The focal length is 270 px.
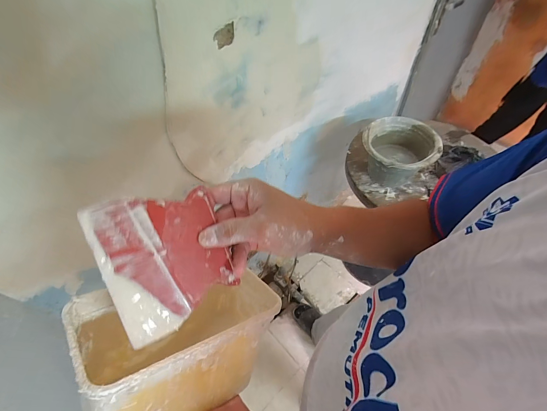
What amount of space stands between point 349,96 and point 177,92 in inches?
32.51

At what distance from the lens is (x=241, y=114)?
863 millimetres

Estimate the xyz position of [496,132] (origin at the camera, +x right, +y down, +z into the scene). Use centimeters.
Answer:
(147.4, -48.4, 179.7)

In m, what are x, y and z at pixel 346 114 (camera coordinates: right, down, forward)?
(0.348, -0.436, 1.297)

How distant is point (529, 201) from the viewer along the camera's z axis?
0.675 ft

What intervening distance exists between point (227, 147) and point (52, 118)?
0.464 m

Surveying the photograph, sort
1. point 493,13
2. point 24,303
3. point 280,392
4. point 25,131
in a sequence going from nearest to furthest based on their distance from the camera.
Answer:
1. point 25,131
2. point 24,303
3. point 280,392
4. point 493,13

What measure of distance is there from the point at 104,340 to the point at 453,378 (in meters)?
0.322

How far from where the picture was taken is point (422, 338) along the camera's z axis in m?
0.237

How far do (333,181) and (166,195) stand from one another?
1121mm

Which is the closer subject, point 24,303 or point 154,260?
point 154,260

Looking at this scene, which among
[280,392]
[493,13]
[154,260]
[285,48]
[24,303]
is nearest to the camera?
[154,260]

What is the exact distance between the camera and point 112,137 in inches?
26.00

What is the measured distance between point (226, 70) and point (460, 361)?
2.525 ft

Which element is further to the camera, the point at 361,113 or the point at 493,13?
the point at 493,13

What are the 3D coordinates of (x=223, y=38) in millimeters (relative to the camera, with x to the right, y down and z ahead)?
(-124, -416, 678)

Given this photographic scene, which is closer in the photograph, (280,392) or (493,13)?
(280,392)

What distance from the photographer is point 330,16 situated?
2.864 feet

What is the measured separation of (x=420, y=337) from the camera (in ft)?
0.788

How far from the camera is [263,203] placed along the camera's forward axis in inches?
10.36

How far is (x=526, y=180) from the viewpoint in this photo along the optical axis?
21.8 centimetres

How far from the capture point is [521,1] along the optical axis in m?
1.613

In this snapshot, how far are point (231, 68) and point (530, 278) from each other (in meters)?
0.758
